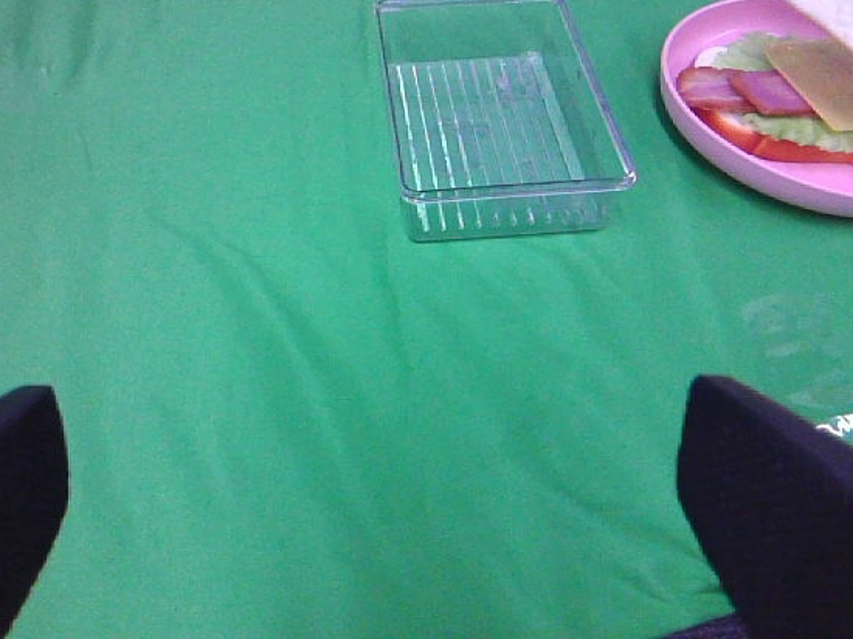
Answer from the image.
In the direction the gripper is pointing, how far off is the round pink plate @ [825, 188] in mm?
Approximately 322 mm.
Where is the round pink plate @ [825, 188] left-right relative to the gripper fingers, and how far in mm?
267 mm right.
